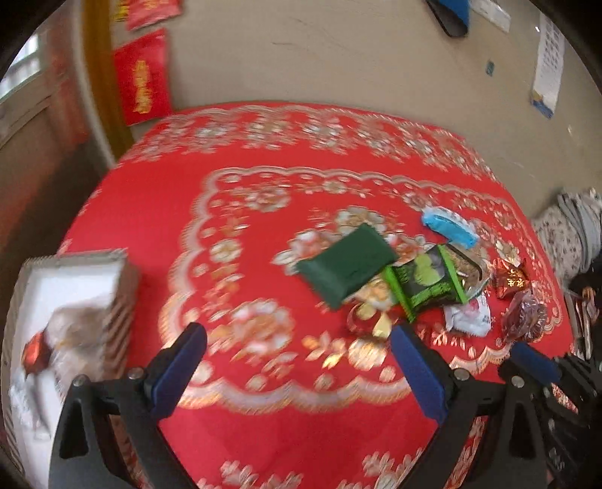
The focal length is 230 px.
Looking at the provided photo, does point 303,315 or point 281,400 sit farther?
point 303,315

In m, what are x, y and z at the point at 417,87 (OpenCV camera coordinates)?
(0.313, -0.446, 0.415)

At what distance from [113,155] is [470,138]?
1076mm

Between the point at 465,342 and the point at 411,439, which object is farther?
the point at 465,342

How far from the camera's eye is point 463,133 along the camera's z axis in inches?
19.40

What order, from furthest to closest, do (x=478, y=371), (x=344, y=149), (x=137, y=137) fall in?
(x=137, y=137), (x=344, y=149), (x=478, y=371)

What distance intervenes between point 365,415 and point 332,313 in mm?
90

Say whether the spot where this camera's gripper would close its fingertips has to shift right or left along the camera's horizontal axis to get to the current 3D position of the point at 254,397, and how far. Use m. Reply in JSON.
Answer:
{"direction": "left", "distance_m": 0.031}

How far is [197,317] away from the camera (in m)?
0.176

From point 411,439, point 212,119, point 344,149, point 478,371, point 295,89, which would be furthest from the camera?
point 295,89

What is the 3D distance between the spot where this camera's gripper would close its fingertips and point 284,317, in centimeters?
5.4

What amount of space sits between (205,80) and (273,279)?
54.7 centimetres

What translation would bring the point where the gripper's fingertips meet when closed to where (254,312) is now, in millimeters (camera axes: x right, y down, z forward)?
(-34, 9, 52)

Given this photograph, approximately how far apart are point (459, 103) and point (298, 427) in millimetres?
781

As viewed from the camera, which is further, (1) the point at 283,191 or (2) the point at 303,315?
(1) the point at 283,191

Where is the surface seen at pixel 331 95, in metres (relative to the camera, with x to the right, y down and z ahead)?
(0.084, -0.407, 0.466)

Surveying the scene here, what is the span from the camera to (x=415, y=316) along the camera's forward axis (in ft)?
0.599

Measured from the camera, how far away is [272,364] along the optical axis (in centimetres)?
16.0

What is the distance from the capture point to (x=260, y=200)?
0.256m

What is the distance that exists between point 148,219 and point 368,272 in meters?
0.253

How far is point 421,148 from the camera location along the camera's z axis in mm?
386

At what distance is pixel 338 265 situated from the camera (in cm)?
20.3

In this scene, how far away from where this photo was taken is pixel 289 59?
1.277 ft

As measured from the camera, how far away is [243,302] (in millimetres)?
187

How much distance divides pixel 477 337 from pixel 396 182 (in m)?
0.232

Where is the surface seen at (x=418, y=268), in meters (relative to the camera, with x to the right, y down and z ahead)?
(0.107, 0.008, 0.185)

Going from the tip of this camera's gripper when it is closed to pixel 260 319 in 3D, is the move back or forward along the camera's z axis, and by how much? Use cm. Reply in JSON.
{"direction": "forward", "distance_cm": 4.9}
